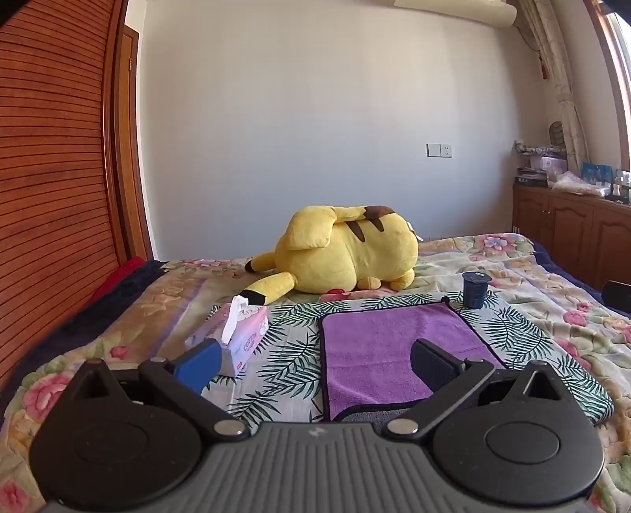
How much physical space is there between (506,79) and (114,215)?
2.377m

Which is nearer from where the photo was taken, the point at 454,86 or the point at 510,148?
the point at 454,86

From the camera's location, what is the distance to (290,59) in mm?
1426

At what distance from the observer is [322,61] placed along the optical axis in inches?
56.41

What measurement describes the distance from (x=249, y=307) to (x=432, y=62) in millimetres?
1864

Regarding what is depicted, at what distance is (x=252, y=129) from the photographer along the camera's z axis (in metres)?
1.577

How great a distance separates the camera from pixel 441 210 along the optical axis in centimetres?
173.2

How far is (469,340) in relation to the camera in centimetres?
46.0

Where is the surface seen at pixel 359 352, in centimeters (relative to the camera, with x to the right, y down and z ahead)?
(6.6, 12.9, 46.8)

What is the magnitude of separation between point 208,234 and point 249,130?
705 millimetres

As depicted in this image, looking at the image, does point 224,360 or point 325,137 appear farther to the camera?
point 325,137

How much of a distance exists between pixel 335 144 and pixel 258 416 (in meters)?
1.595

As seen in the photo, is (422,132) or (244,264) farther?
(422,132)

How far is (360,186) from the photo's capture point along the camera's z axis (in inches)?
66.81

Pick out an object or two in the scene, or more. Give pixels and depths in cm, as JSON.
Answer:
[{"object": "floral bed", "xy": [513, 261], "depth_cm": 87.1}, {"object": "leaf-print cloth", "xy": [285, 363], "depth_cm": 45.8}]

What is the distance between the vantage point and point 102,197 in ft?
2.278

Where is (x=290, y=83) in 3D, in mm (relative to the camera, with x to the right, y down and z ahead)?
(-168, -1137, 1481)

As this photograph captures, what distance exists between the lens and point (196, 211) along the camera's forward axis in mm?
1741
